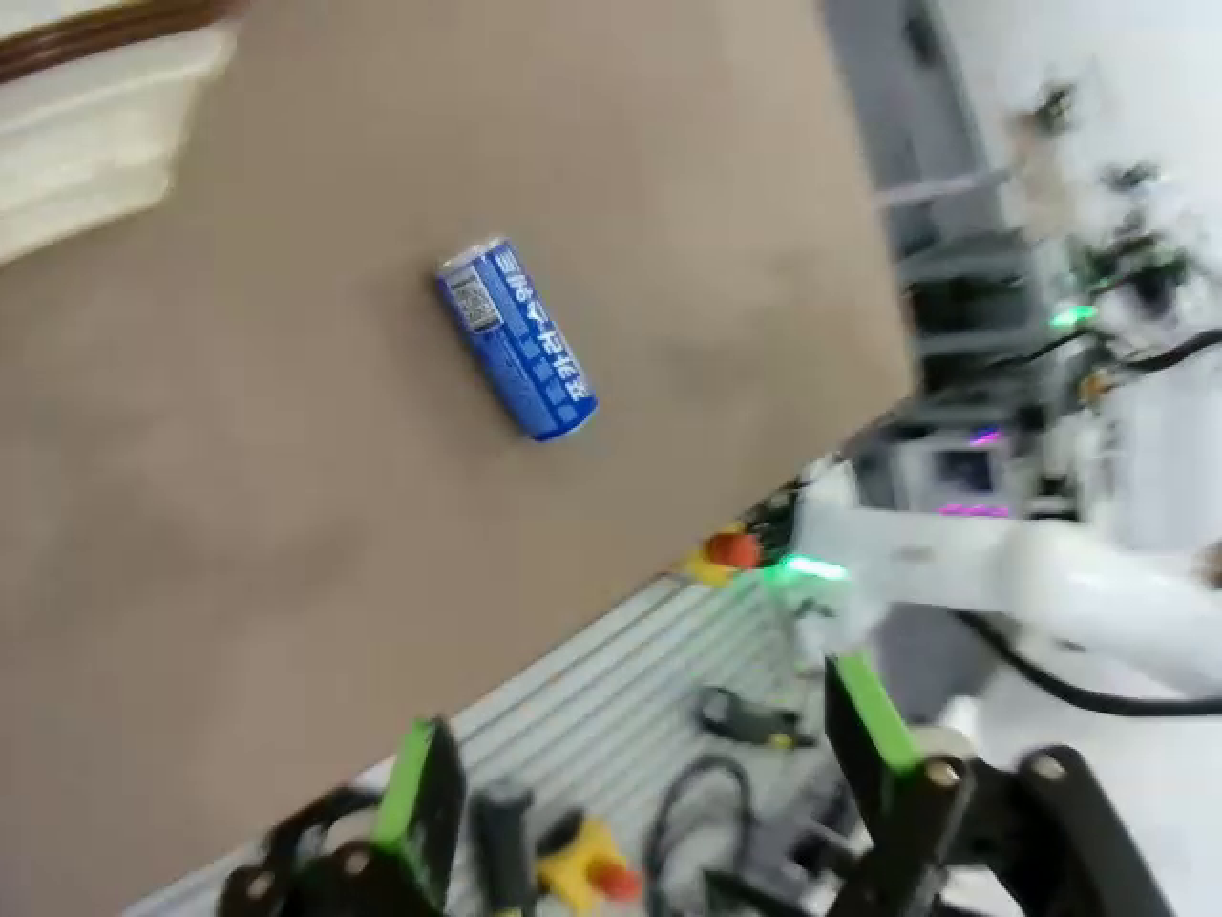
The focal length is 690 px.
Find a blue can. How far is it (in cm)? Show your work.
Pixel: (485, 285)
Endpoints: (467, 251), (568, 433)
Span in pixels = √((568 − 467)² + (433 − 251)²) = 208 px
Actual span ≈ 13.8 cm
Distance from the camera = focal length × actual span / span in pixels = 690 × 13.8 / 208 = 45.8 cm
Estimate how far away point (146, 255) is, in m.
0.308
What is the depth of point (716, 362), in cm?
66.3
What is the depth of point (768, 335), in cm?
73.1
